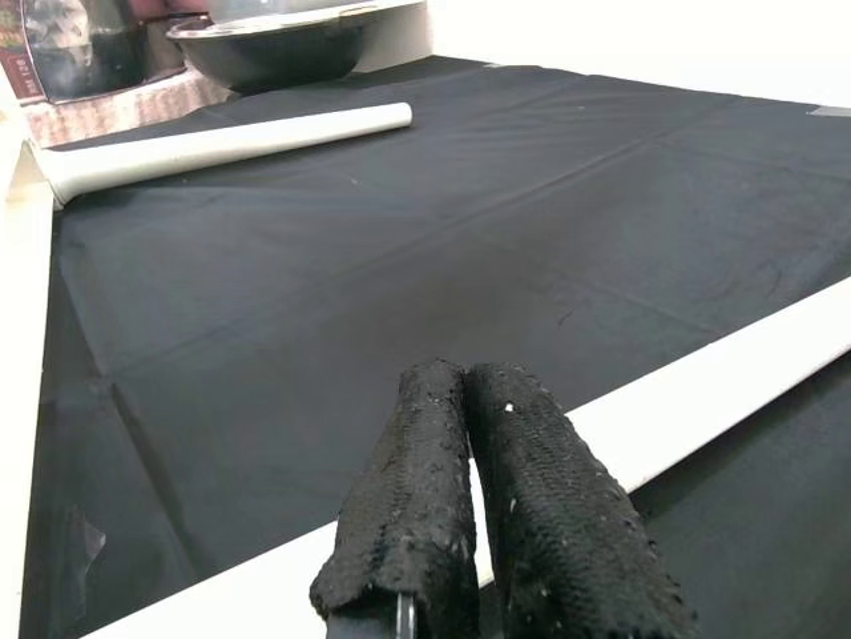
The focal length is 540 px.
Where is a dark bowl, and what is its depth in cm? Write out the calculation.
Pixel: (253, 53)
Edge pixels: (187, 56), (361, 52)
Span in the image = √((361 − 187)² + (56 − 52)²) = 174 px
True span ≈ 27.9 cm
Distance from the camera = focal length × true span / span in the image = 540 × 27.9 / 174 = 86.6 cm
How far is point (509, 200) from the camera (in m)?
0.449
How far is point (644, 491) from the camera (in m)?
0.206
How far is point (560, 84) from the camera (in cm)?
77.2
